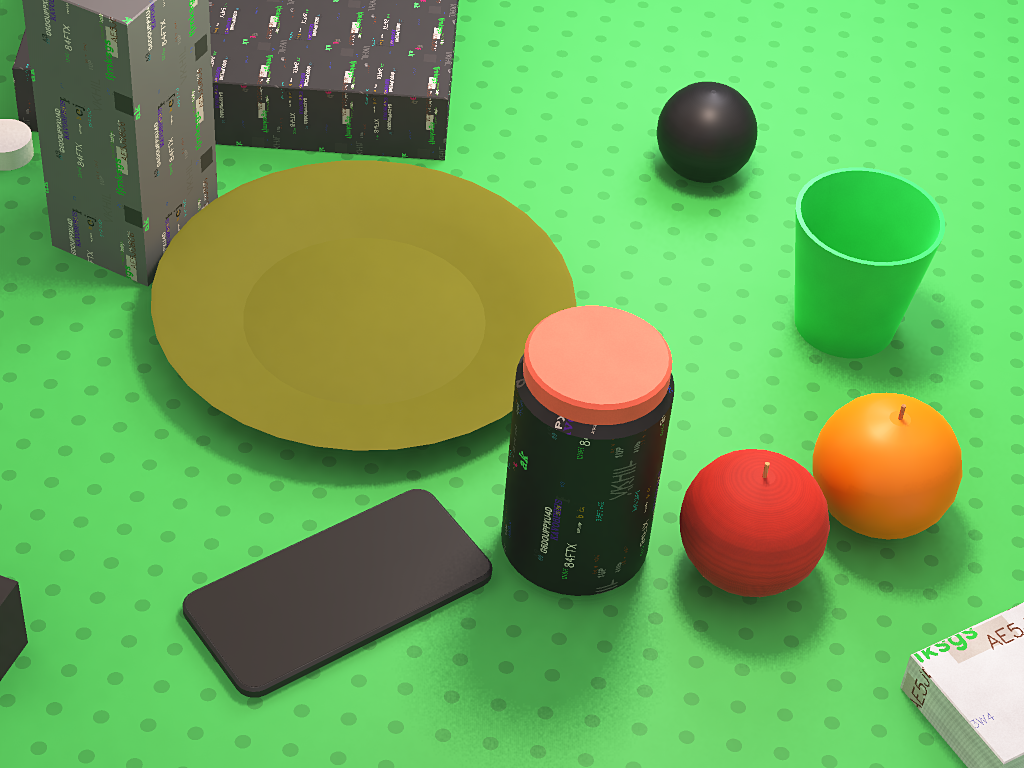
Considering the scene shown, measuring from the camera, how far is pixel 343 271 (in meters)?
1.317

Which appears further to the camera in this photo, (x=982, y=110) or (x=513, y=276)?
(x=982, y=110)

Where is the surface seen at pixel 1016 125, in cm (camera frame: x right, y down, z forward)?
(35.4, -18.1, 147.4)

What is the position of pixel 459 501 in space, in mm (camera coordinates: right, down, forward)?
(-30, 67, 1194)

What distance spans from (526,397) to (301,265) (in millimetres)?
297

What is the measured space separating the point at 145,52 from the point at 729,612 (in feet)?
1.490

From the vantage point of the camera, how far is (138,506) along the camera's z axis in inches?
46.30

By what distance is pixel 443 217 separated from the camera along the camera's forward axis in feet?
4.419

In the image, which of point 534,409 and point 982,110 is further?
point 982,110

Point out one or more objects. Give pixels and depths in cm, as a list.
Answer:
- phone [335,592]: 113.1 cm
- jar [586,449]: 106.1 cm

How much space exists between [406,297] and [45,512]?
0.268 m

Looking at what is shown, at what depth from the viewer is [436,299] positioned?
51.37 inches

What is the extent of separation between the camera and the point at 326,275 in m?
1.314

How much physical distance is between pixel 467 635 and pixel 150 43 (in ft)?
1.248

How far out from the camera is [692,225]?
4.515 ft

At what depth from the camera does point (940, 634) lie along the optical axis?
3.766 ft

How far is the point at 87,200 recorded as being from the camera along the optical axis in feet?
4.187
